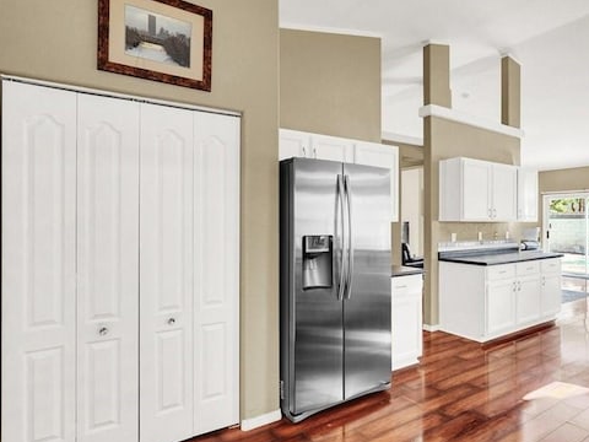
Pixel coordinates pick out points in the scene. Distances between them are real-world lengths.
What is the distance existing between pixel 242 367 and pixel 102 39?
2.11 meters

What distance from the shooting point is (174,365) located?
2.31 m

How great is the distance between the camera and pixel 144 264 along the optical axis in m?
2.21

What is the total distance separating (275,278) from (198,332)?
603 mm

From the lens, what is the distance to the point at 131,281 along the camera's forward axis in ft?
7.14

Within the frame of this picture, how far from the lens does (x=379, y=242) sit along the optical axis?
287cm

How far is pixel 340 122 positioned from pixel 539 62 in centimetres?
319

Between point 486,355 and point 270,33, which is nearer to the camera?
point 270,33

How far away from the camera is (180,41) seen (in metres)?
2.26

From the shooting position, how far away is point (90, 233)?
2070 mm

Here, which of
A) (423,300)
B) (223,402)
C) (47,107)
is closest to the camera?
(47,107)

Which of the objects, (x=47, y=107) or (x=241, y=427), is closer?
(x=47, y=107)

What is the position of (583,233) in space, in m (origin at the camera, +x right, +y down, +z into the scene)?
(7.35, 0.33, 9.18)

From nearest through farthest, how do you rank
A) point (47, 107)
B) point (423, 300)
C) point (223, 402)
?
point (47, 107) → point (223, 402) → point (423, 300)

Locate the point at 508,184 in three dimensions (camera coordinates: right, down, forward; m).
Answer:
(2.91, -0.49, 4.94)

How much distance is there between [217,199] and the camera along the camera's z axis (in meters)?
2.43

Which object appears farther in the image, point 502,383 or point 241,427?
point 502,383

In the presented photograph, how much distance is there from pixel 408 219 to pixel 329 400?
6799 mm

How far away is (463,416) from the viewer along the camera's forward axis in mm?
2553

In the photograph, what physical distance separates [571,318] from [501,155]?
2461 millimetres

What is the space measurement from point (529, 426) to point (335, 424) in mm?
1277

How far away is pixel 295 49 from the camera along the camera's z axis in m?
3.54

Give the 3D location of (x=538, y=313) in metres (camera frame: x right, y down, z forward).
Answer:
(3.07, 1.17, 4.57)
